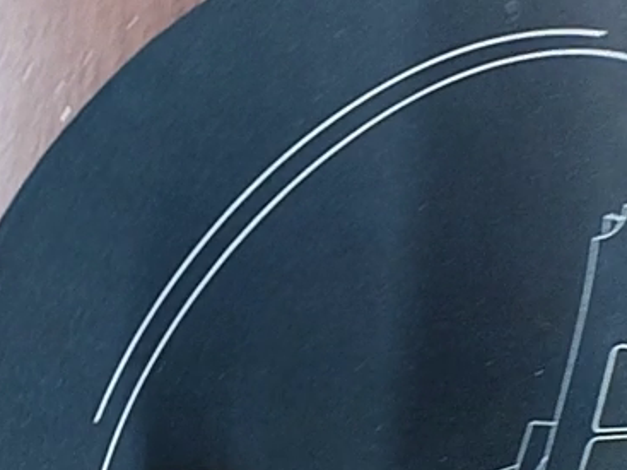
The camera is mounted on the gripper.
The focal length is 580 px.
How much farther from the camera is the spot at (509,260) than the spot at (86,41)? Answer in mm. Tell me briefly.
37 mm.
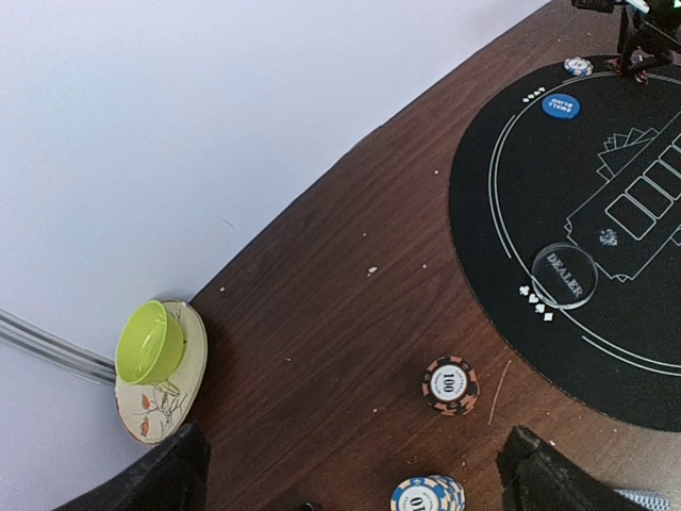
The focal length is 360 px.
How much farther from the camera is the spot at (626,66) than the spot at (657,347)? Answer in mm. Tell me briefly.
109 mm.
